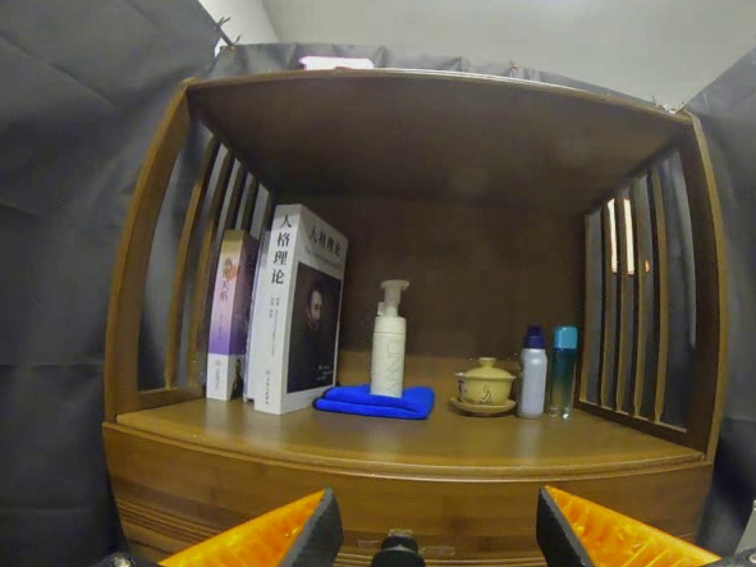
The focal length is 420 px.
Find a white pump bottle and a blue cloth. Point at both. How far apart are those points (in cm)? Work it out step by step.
White pump bottle: at (389, 324), depth: about 55.1 cm
Blue cloth: at (354, 401), depth: about 49.1 cm
Difference across the image: about 11.1 cm
Depth difference = 55.1 - 49.1 = 6.0 cm
Distance = sqrt(difference across the image^2 + depth difference^2) = sqrt(11.1^2 + 6.0^2) = 12.6 cm
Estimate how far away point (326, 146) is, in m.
0.474
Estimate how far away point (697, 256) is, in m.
0.349
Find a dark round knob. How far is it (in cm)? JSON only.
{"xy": [401, 565], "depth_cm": 24.6}
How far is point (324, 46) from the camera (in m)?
1.181
